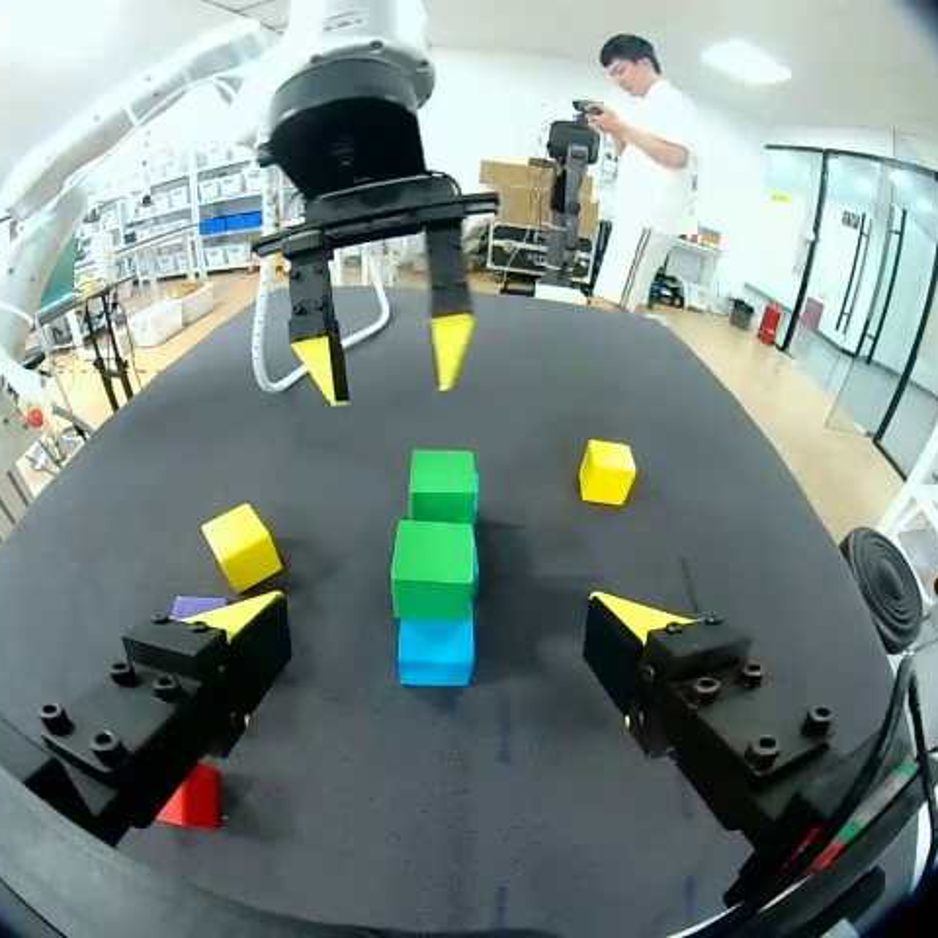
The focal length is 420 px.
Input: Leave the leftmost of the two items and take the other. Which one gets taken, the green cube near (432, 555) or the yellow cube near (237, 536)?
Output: the green cube
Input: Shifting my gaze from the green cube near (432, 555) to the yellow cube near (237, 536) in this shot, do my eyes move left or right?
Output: left
